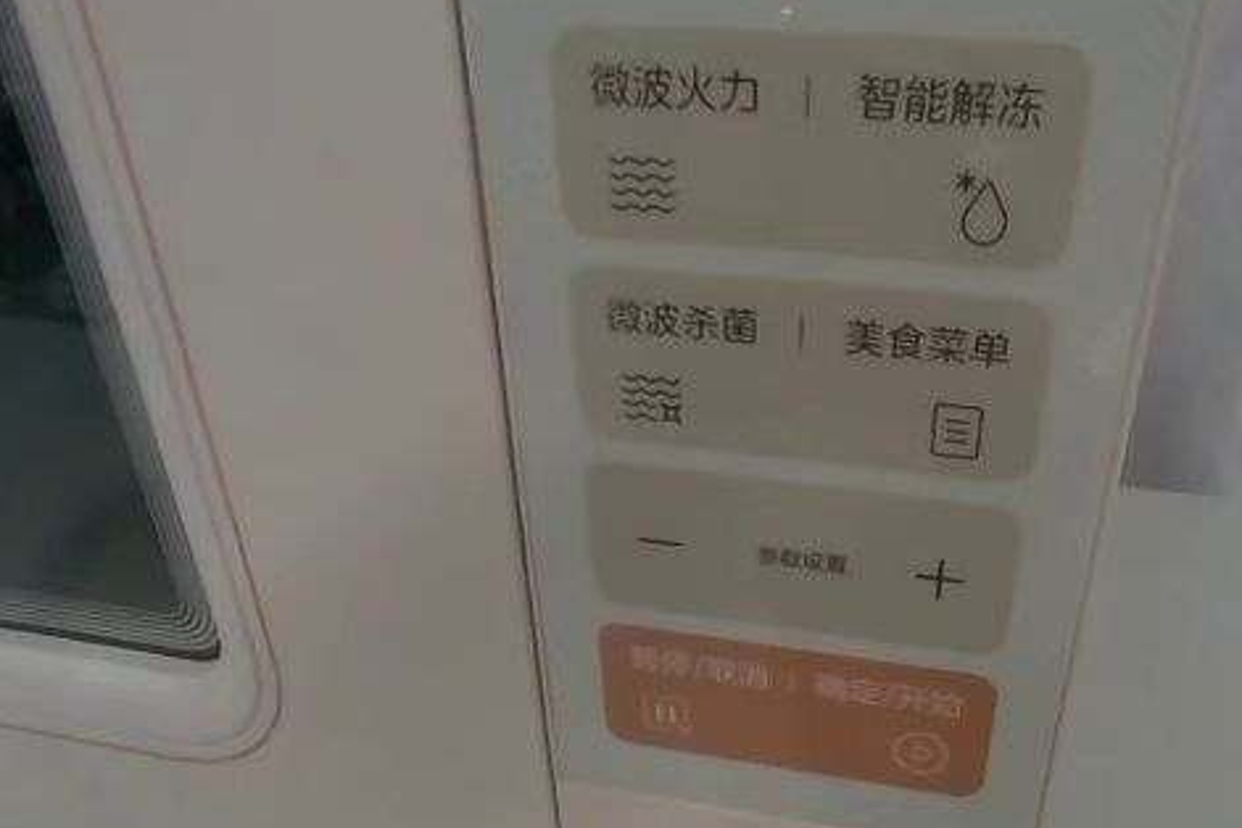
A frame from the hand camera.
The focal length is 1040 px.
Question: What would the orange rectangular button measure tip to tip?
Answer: ~58 mm

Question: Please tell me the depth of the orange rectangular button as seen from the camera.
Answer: ~156 mm

